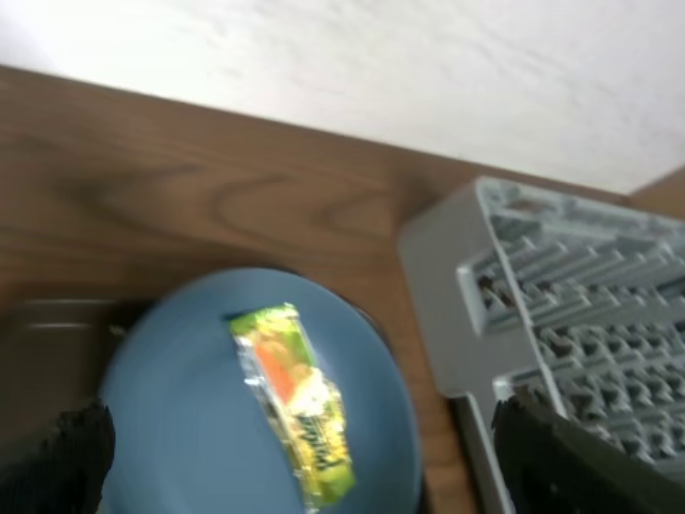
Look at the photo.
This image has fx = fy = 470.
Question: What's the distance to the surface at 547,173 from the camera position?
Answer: About 719 mm.

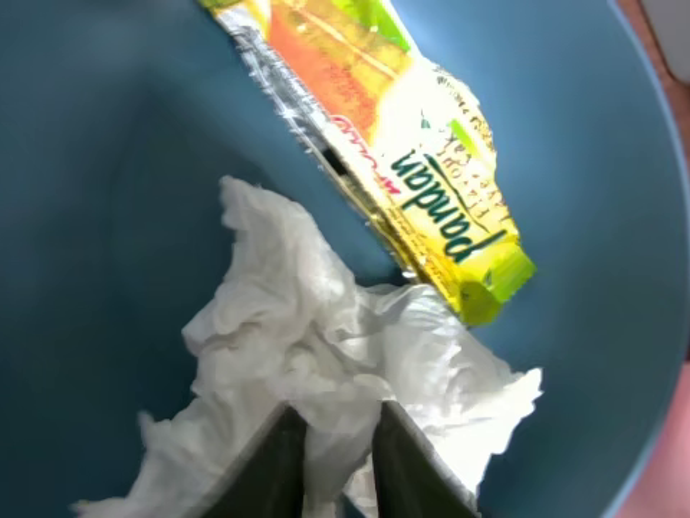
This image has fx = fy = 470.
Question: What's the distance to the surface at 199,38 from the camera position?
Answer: About 145 mm.

